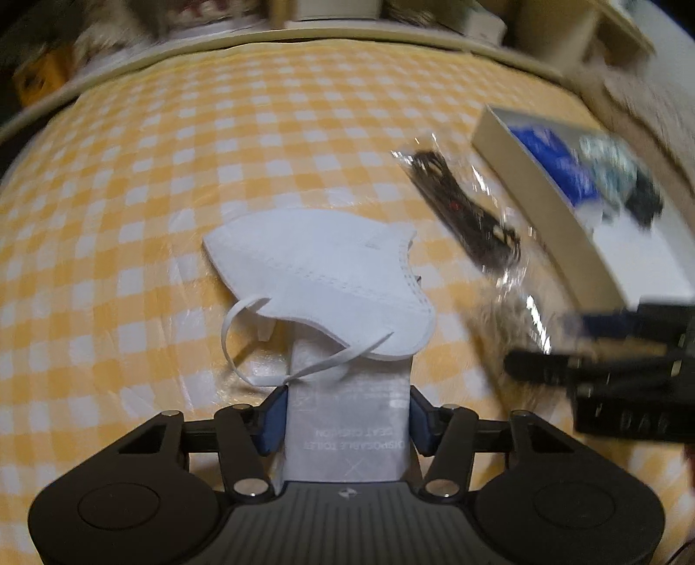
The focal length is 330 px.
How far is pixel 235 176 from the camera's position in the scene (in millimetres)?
222

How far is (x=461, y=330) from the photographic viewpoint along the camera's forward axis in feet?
0.650

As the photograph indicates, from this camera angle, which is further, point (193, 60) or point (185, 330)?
point (193, 60)

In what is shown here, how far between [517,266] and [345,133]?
189 millimetres

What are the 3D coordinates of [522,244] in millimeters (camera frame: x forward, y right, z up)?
(242, 150, 62)

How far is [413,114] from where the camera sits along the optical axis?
297 millimetres

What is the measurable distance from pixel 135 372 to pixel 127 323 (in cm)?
3.2

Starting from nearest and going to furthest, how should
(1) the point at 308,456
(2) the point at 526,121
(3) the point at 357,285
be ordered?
1. (1) the point at 308,456
2. (3) the point at 357,285
3. (2) the point at 526,121

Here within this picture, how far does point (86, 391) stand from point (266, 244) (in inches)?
5.44

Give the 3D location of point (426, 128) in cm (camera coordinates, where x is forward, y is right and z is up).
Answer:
(28.9, 8.4, 19.6)

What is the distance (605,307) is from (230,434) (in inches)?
10.39

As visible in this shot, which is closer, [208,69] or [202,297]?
[202,297]

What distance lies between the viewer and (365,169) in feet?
0.806

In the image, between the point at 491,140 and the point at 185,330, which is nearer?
the point at 185,330

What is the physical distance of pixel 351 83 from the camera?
1.015 ft

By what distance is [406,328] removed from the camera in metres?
0.140

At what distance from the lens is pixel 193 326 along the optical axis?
6.73 inches

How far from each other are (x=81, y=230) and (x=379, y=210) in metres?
0.232

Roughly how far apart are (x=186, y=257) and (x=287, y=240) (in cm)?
7.3

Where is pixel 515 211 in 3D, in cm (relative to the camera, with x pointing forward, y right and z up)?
(25.9, 15.7, 9.8)

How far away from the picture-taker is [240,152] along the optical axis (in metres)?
0.233

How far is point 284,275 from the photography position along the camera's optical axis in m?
0.154

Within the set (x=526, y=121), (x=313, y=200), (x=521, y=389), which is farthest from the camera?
(x=526, y=121)
